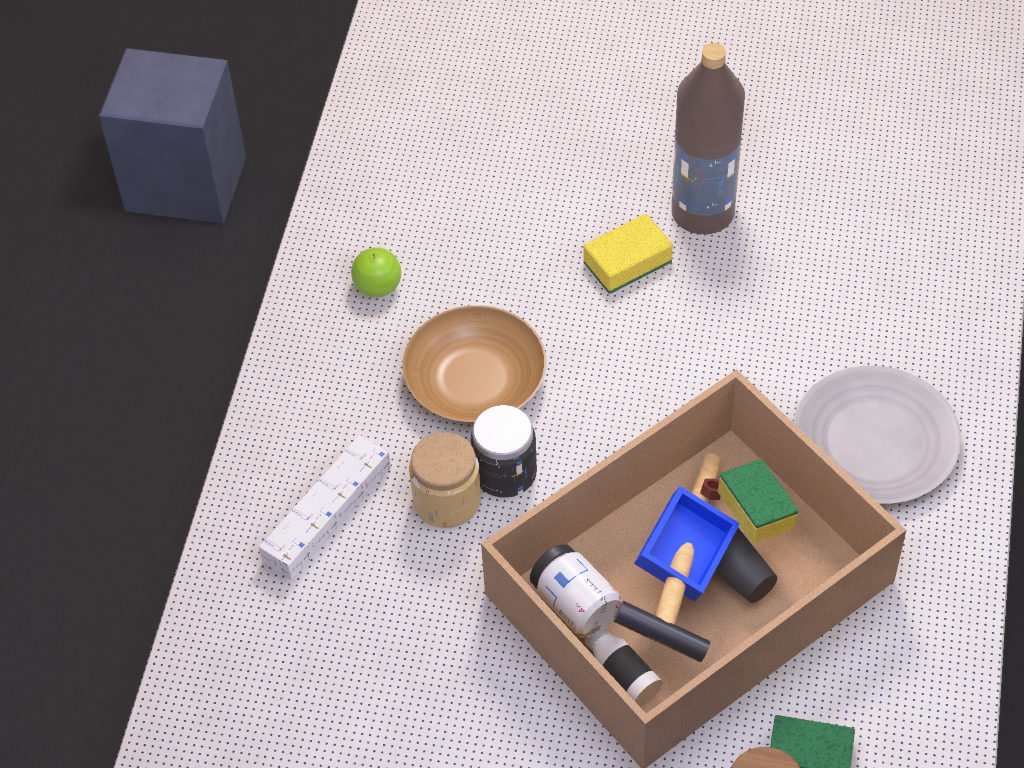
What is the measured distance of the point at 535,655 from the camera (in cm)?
255.3

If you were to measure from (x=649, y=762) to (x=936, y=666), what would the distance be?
36.7 centimetres

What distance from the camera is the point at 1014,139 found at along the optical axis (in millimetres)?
3004

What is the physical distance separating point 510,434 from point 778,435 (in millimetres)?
330

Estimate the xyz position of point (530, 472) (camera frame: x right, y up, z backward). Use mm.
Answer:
(23, -111, -2660)

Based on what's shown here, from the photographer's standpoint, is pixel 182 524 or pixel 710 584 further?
pixel 182 524

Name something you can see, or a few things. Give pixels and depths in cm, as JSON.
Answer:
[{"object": "bottle", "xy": [707, 144], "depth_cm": 277.0}]

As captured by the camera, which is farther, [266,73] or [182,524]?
[266,73]

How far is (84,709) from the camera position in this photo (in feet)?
11.074

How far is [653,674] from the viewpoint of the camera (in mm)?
2488

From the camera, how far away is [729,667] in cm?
242.0

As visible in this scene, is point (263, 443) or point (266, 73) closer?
point (263, 443)

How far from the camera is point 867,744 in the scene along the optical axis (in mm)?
2473

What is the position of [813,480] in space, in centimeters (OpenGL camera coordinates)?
(37.0, -11.8, -261.1)

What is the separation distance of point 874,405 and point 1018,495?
91.0 cm

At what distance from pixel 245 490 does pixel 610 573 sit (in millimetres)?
477

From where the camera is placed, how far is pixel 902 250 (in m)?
2.894

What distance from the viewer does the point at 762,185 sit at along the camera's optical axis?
2968mm
